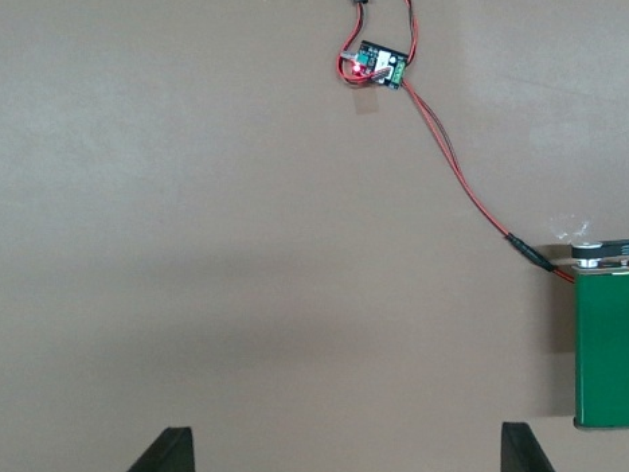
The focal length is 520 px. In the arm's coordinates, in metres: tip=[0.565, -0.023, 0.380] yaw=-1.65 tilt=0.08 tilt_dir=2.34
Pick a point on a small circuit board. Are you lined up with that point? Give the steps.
Small circuit board: pixel (379, 63)
Going straight down, the gripper lands at: (392, 244)
Error right in the image ≈ -0.009 m
Error up in the image ≈ 0.182 m
Image right, in the arm's axes = (cos(yaw), sin(yaw)) = (cos(-1.65), sin(-1.65)) = (-0.079, -0.997)
Image up, in the arm's axes = (-sin(yaw), cos(yaw)) = (0.997, -0.079)
Move = error right * image right + error up * image up = -0.009 * (-0.079, -0.997) + 0.182 * (0.997, -0.079) = (0.182, -0.005) m
Goal = tip + move = (0.565, -0.023) + (0.182, -0.005) = (0.747, -0.028) m
Length of the move = sqrt(0.182^2 + (-0.005)^2) = 0.182 m
Lined up (within 0.02 m)? 0.182 >= 0.02, so no
